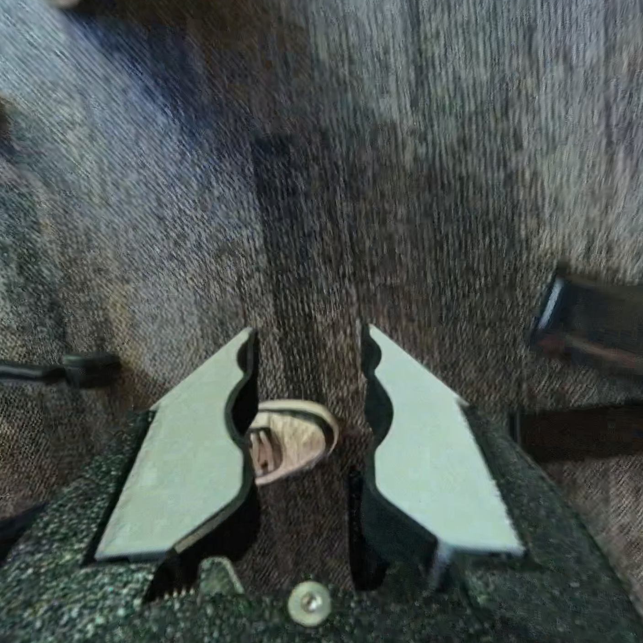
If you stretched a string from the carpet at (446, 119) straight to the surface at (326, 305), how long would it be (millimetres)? About 276 mm.
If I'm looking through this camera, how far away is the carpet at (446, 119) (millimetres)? About 506 mm.
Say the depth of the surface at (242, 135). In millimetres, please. About 517 mm.
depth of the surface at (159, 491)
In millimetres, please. About 67 mm.
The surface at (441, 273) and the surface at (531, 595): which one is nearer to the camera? The surface at (531, 595).
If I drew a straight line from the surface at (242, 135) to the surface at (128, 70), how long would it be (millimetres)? About 167 mm.
